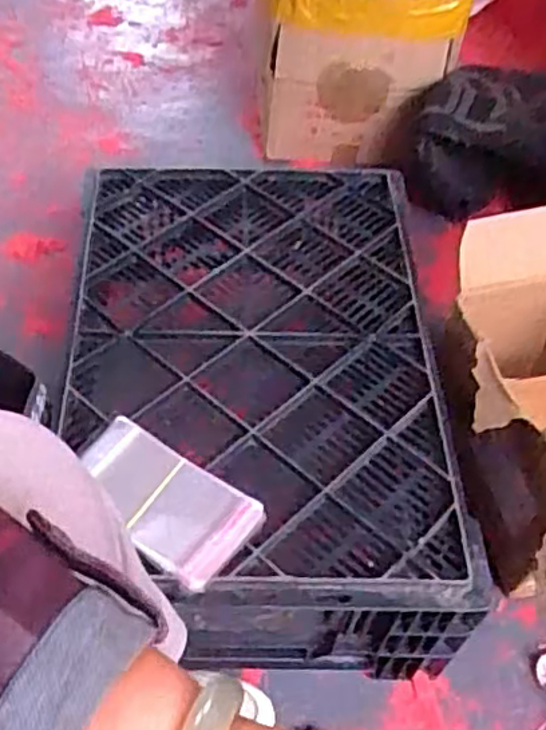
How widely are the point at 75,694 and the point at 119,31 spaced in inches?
62.71

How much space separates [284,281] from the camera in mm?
903

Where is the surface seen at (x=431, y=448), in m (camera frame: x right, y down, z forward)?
(0.148, 0.079, 0.747)

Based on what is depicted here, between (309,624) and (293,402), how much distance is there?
0.702 feet

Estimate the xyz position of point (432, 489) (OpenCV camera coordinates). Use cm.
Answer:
(14.4, 11.4, 71.7)

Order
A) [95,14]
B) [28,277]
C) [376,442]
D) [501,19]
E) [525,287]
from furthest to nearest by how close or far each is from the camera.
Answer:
1. [95,14]
2. [501,19]
3. [28,277]
4. [525,287]
5. [376,442]

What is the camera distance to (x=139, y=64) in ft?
5.099

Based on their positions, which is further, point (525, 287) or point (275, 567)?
point (525, 287)

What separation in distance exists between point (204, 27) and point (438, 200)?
0.679m

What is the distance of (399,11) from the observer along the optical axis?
3.743ft

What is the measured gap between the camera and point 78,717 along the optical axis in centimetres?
23.5

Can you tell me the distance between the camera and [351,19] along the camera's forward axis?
3.763 ft

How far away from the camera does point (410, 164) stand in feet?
3.926

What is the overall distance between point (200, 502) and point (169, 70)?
1086mm

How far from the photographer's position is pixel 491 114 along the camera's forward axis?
1139 millimetres

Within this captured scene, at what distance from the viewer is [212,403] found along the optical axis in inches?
30.30

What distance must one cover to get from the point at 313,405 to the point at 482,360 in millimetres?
169

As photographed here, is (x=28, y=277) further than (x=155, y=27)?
No

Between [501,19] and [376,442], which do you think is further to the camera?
[501,19]

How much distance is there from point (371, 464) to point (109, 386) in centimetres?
27.2

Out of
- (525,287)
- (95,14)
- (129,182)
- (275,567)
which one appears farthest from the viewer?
(95,14)

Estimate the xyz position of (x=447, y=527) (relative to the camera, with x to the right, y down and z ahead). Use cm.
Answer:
(15.2, 14.3, 69.3)

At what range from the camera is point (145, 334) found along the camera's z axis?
2.703 feet
